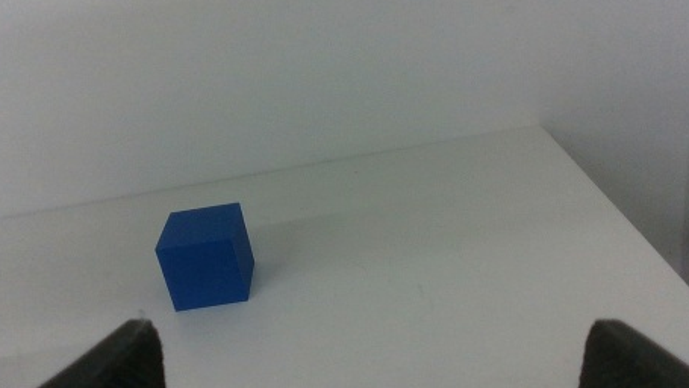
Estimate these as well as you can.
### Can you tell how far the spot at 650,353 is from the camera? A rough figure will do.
10 centimeters or so.

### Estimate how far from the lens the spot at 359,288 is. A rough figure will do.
Close to 46 centimeters.

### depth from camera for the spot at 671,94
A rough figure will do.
Around 67 centimeters.

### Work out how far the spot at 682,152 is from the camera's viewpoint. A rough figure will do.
Roughly 70 centimeters from the viewpoint.

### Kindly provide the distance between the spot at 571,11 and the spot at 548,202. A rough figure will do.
About 20 centimeters.

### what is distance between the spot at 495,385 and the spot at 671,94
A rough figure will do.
I get 43 centimeters.

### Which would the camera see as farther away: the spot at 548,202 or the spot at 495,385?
Farther: the spot at 548,202

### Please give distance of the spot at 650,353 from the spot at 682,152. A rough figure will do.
Somewhere around 67 centimeters.

